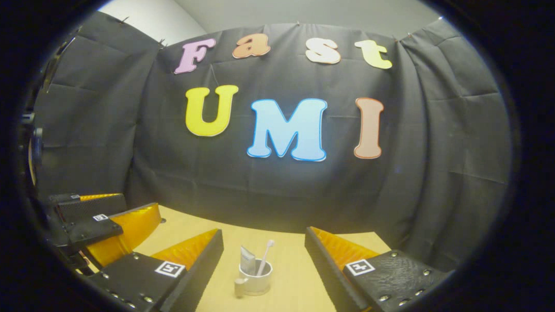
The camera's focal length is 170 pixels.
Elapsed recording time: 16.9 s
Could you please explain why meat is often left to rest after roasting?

Resting lets the juices settle back through the meat, so less runs out when it is carved.

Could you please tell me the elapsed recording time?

16.9 seconds.

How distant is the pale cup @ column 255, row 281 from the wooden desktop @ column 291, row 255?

23.9 centimeters.

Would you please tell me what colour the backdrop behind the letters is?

The backdrop is black.

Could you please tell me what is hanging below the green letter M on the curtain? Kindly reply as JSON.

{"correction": "The letter M is light blue, not green.", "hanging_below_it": "nothing but the plain dark curtain"}

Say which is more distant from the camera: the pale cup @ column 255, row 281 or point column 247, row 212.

Point column 247, row 212.

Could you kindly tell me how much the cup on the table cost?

I'm sorry, but the photo doesn't show what the cup cost.

